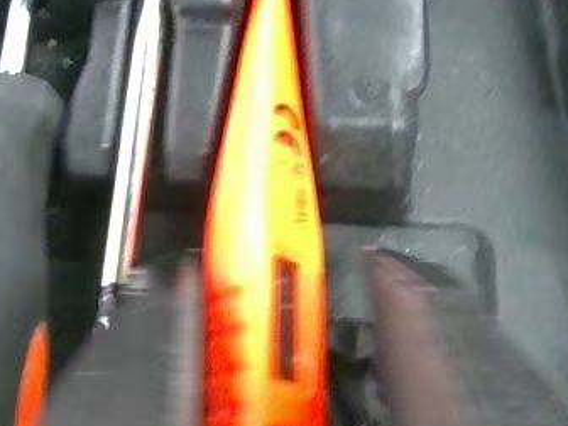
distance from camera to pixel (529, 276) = 4.6 in
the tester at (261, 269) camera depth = 4.3 in
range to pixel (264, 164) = 3.8 in
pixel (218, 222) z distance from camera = 4.1 in
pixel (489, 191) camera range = 4.8 in
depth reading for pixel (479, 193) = 4.8 in
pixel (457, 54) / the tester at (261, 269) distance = 2.3 in
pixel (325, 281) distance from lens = 4.4 in
